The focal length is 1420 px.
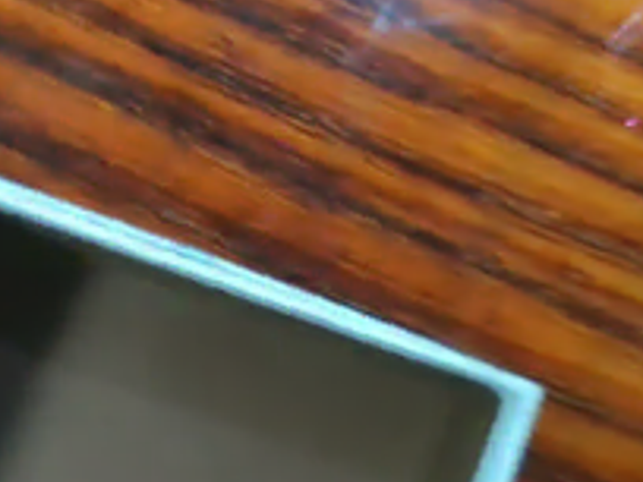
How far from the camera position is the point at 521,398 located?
265 mm

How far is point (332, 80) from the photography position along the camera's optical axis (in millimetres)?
341

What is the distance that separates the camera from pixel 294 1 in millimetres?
342

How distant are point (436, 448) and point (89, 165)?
105 millimetres

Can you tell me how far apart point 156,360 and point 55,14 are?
86 millimetres

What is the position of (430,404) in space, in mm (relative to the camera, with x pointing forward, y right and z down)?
(330, 25, 38)

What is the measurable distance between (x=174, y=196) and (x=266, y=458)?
0.07m

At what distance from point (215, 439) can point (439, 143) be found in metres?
0.09

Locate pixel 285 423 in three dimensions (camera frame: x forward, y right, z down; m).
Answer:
(0.326, -0.008, 0.042)

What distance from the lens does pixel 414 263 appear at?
13.33 inches

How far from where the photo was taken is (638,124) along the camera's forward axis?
34.6 cm

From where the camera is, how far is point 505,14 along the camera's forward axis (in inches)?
13.61

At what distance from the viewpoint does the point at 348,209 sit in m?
0.34

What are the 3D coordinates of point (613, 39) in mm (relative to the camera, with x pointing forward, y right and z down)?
(347, 69, -48)

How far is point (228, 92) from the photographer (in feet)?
1.11

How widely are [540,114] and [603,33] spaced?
2.5 centimetres

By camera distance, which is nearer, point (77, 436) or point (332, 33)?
point (77, 436)

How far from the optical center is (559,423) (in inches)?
13.31

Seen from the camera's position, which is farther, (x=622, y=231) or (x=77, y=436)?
(x=622, y=231)

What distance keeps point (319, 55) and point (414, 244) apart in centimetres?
5.0
